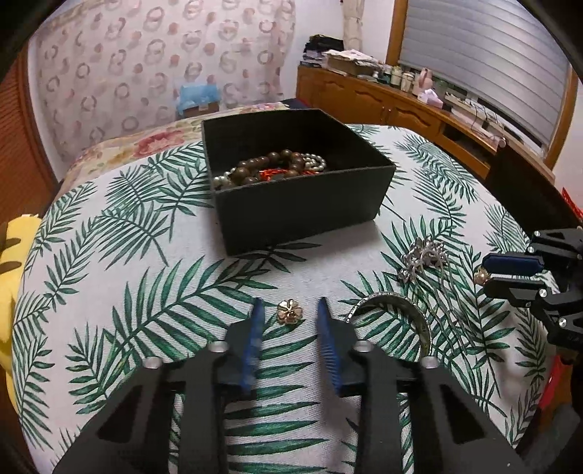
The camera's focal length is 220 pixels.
### What is the distance between the palm-leaf tabletop located at 145,263 and the surface at 350,167, measured point to point (cm)?
19.4 centimeters.

### please estimate depth for the small gold flower earring located at 289,311
Measure in cm.
12.6 centimeters.

### Which of these is closer to the viewer: the palm-leaf tabletop located at 145,263 or the surface at 165,198?
The palm-leaf tabletop located at 145,263.

